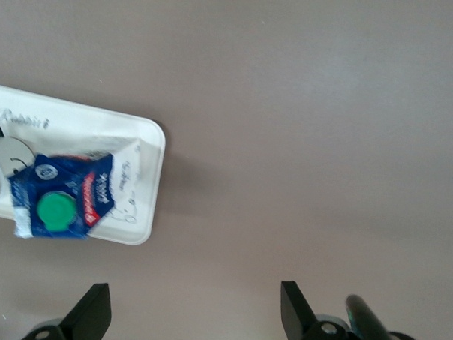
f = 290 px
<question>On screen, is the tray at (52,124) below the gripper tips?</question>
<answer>No</answer>
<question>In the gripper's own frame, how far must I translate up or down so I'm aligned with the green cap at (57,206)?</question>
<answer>2.2 centimeters up</answer>
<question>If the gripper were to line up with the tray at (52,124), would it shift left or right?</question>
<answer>Left</answer>
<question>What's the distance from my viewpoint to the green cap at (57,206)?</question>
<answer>About 27.7 centimeters</answer>
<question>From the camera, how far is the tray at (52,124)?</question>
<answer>About 45.5 centimeters</answer>
